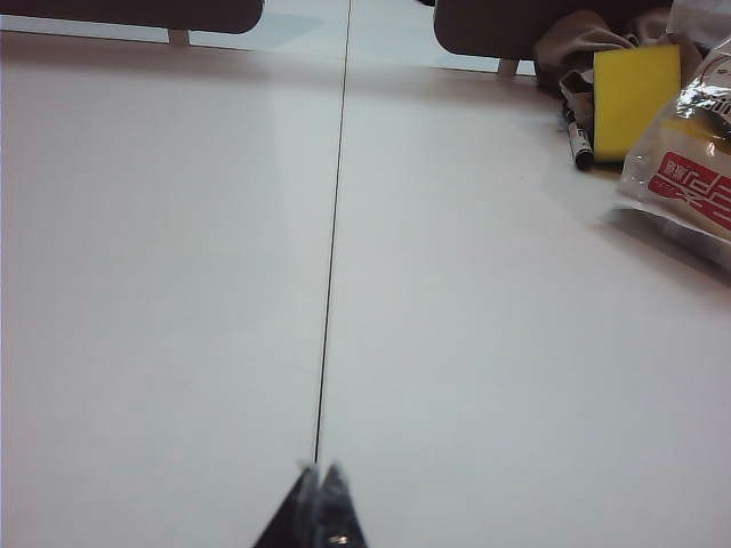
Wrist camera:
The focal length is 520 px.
Range to the yellow sponge at (634, 96) in mm? No need to be exact.
approximately 450 mm
Estimate how far from the lens the black marker at (579, 139) is. (in mm) No need to be exact.
approximately 474 mm
As seen in the photo, which lies farther from the camera: point (475, 490) or point (507, 372)?
point (507, 372)
From where the camera stands, is the plastic packet at (685, 171) or point (642, 361) closer?
point (642, 361)
Depth reading at point (480, 18) in mm? No need to be exact.
approximately 601 mm
Pick the nearer of point (561, 480) and point (577, 118).
point (561, 480)
Need depth of point (647, 397) from the camera. (in mm) No need to be exact.
approximately 260 mm
